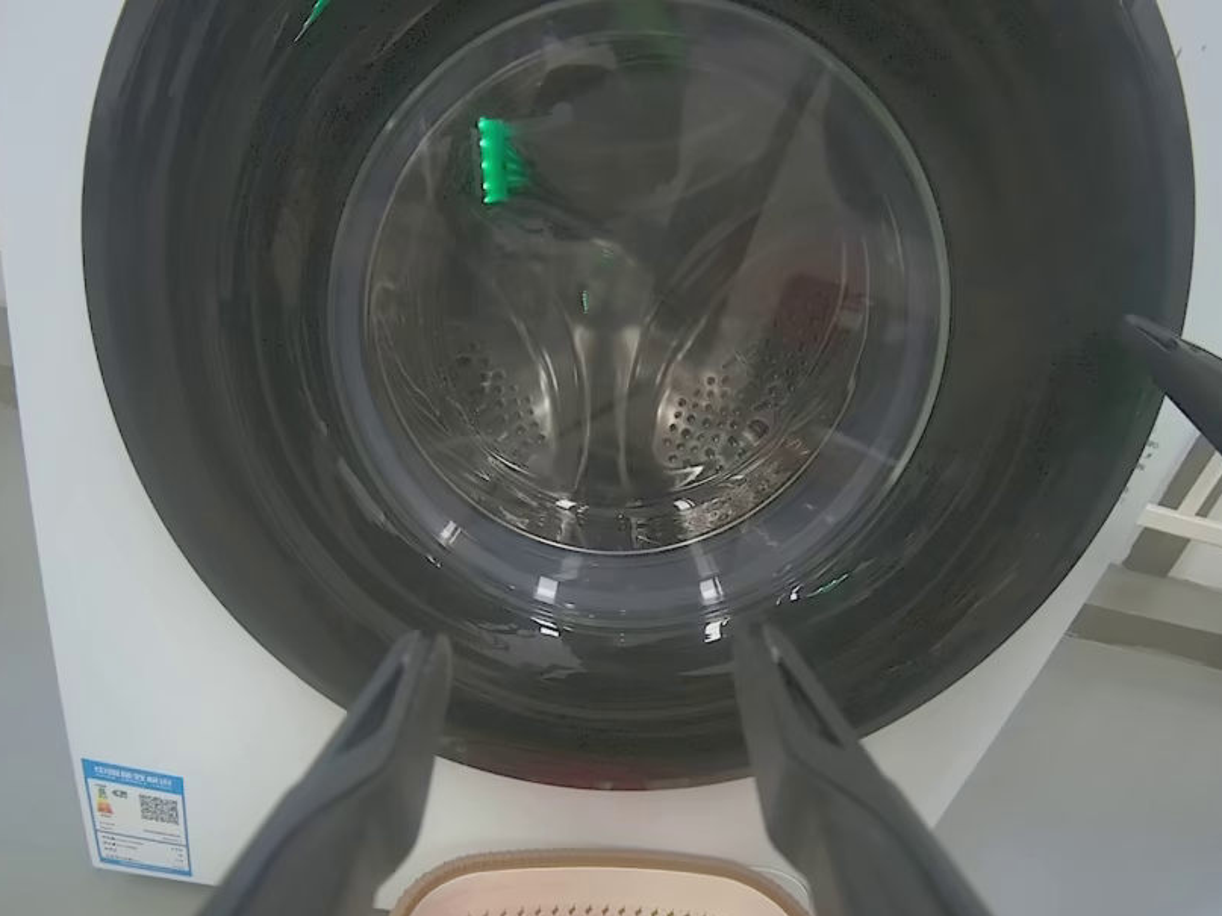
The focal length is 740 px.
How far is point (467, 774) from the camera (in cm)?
47.7
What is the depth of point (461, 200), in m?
0.340
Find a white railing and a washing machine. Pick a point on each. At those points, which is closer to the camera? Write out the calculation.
White railing: at (1218, 532), depth ≈ 131.1 cm
Washing machine: at (565, 312), depth ≈ 37.5 cm
Compare the depths: 37.5 < 131.1
Closer to the camera: washing machine
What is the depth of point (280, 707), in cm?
45.1
